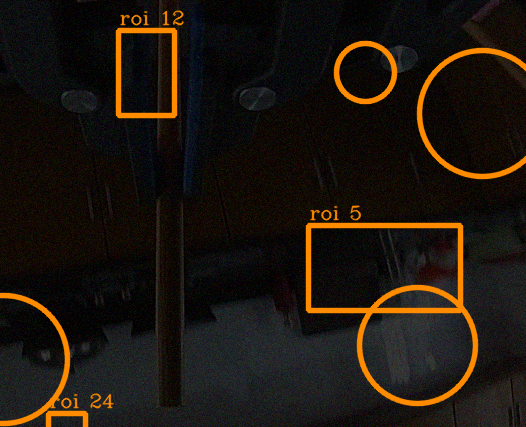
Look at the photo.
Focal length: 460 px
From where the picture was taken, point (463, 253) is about 235 centimetres away.
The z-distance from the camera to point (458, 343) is 230 centimetres.
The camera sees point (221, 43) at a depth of 7 centimetres.
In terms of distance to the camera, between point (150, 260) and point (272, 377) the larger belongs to point (272, 377).
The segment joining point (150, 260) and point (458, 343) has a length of 180 centimetres.
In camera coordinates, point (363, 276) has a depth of 211 centimetres.
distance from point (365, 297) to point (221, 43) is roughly 211 centimetres
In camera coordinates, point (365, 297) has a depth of 209 centimetres.
